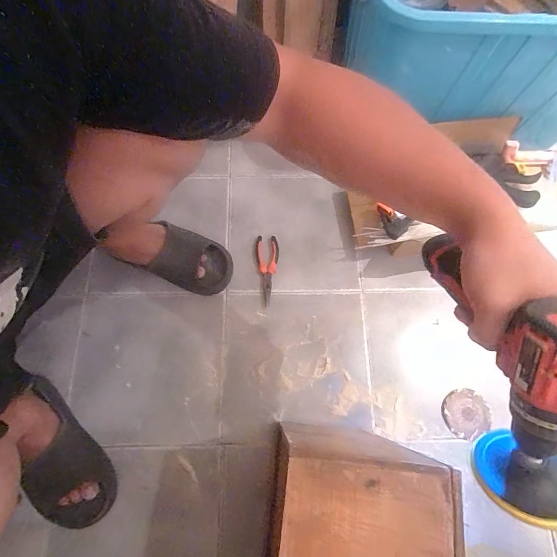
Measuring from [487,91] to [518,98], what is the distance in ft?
0.20

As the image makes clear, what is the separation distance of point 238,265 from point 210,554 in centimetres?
54.3

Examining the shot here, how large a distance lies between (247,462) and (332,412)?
0.19 meters

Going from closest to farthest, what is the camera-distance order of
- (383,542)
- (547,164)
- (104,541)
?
(383,542) < (104,541) < (547,164)

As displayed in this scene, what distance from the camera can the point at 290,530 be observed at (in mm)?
319

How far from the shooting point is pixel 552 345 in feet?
0.77

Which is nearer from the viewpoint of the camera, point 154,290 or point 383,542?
point 383,542

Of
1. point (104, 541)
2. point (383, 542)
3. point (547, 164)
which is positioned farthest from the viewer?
point (547, 164)

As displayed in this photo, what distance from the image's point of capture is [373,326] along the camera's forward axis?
0.73 metres

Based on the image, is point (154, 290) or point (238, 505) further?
point (154, 290)

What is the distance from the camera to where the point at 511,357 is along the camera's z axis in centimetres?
28.1

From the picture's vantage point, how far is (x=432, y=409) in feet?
2.21

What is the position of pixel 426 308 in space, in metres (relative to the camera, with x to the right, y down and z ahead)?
(0.324, 0.066, 0.740)

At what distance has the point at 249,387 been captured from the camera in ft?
2.25

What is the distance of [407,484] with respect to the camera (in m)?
0.33

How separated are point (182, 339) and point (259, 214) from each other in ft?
1.09

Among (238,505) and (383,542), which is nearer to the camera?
(383,542)

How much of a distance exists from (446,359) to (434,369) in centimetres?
3.4

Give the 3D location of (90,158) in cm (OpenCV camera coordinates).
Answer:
(-17.5, -11.2, 31.5)

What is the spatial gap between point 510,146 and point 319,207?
411 mm

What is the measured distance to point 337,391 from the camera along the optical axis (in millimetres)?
686

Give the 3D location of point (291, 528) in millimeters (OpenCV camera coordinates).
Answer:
(12, 236, 319)

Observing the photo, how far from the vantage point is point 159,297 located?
74.2 centimetres
